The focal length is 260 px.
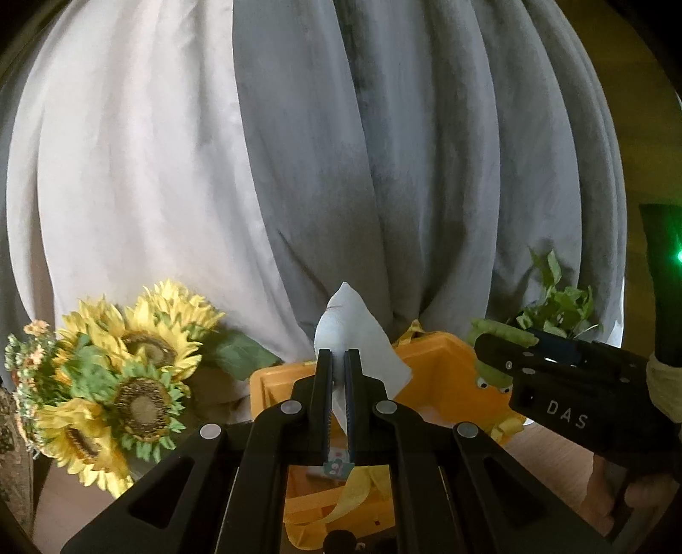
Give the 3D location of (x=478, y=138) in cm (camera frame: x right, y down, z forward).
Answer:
(17.4, -18.8, 25.1)

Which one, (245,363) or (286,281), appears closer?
(245,363)

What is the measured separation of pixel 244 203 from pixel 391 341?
0.291 metres

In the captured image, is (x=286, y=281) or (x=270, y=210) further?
(x=286, y=281)

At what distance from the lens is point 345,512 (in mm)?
138

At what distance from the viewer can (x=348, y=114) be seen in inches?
9.28

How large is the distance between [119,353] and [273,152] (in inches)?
10.89

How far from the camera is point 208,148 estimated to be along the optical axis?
0.241m

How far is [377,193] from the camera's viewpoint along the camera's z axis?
301 millimetres

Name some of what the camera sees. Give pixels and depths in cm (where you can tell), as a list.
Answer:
- toy [499, 375]
- yellow ribbon [353, 494]: 14.4 cm

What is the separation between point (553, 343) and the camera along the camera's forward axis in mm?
137

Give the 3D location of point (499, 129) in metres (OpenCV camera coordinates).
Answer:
(0.264, -0.261, 0.307)

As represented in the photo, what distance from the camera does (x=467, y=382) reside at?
12.17 inches

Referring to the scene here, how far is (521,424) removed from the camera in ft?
0.583

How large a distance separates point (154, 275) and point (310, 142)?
0.832 ft

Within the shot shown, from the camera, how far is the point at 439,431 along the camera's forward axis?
0.068m

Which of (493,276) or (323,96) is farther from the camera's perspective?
(493,276)

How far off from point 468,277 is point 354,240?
0.543ft
